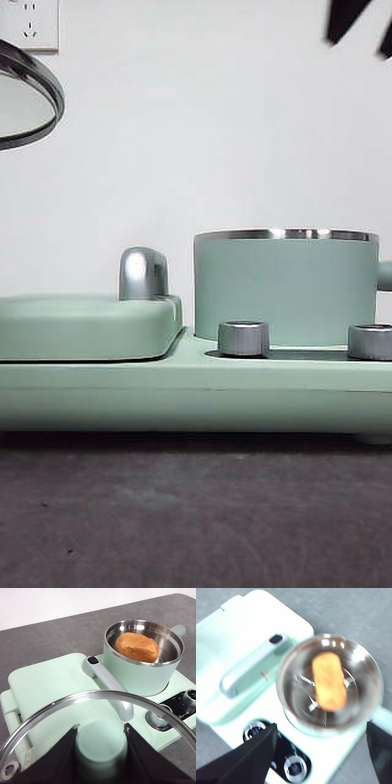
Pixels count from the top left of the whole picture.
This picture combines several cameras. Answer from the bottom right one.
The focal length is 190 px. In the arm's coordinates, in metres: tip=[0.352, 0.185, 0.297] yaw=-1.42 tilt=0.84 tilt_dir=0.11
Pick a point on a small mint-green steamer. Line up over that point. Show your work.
Small mint-green steamer: pixel (304, 723)
Where the gripper would land: (314, 758)
Gap right in the image ≈ -0.017 m
Gap up in the image ≈ 0.033 m
Image right, in the arm's axes = (cos(yaw), sin(yaw)) = (cos(-1.42), sin(-1.42)) = (0.150, -0.989)
Image up, in the arm's axes = (-sin(yaw), cos(yaw)) = (0.989, 0.150)
Move = gap right × image right + gap up × image up = -0.017 × (0.150, -0.989) + 0.033 × (0.989, 0.150) = (0.030, 0.022) m
Target = tip + move = (0.352, 0.185) + (0.030, 0.022) = (0.382, 0.207) m
Length of the move = √(0.030² + 0.022²) = 0.037 m
Lined up already (within 0.02 m)? 0.037 ≥ 0.02, so no
